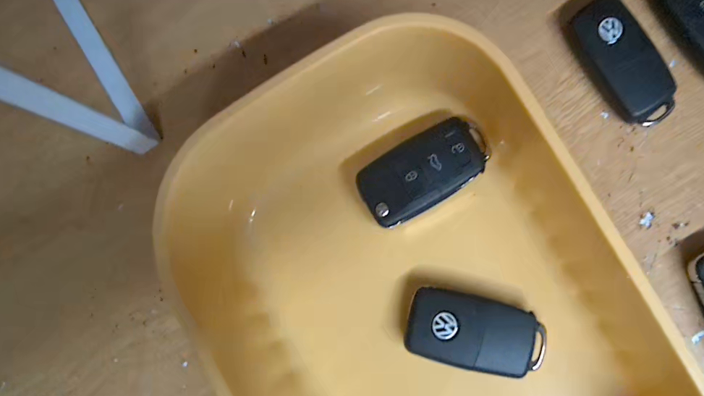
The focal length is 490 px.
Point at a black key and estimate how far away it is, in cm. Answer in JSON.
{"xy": [631, 71], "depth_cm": 25.7}
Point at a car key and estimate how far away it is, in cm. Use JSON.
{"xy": [476, 334], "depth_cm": 23.6}
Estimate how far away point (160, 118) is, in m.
0.27
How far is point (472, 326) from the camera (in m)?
0.24
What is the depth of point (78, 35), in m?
0.27
